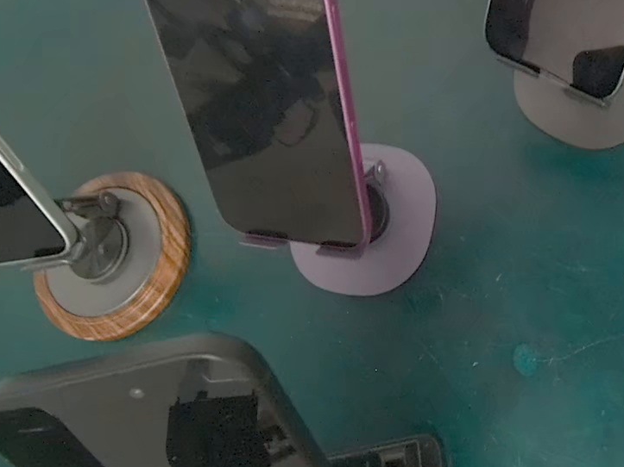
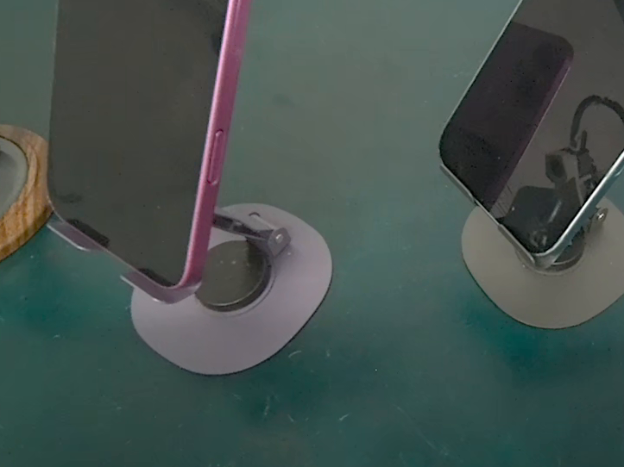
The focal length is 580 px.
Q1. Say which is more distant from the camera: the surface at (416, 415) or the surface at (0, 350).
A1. the surface at (0, 350)

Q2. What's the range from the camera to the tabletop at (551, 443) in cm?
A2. 21.1 centimetres

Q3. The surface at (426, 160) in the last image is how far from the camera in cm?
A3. 31.5 centimetres

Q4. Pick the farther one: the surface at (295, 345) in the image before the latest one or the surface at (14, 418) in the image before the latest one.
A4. the surface at (295, 345) in the image before the latest one

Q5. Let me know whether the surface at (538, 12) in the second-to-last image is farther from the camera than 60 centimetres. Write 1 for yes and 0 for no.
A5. 0

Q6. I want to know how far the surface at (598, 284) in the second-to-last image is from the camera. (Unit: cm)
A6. 26.4 centimetres

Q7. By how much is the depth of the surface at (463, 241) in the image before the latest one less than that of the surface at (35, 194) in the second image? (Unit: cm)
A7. 4.6 centimetres

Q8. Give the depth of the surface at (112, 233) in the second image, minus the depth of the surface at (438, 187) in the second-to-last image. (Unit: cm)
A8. -8.0 centimetres

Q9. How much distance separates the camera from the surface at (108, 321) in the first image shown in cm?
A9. 37.9 centimetres

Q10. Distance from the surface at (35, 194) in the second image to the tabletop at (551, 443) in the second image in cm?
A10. 27.6 centimetres

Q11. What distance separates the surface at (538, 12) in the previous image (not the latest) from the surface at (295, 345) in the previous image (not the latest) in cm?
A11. 20.2 centimetres

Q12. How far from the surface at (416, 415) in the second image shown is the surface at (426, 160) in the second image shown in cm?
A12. 13.6 centimetres

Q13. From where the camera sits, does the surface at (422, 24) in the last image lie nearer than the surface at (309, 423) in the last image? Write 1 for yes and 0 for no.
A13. 0

